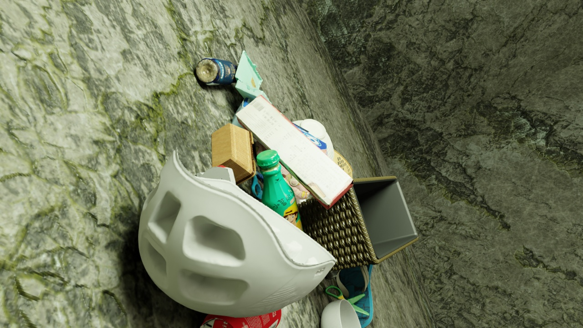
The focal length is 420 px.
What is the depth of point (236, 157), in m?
0.777
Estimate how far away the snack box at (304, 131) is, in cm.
96.1
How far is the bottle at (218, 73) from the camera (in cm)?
91.8
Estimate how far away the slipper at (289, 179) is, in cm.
101.9
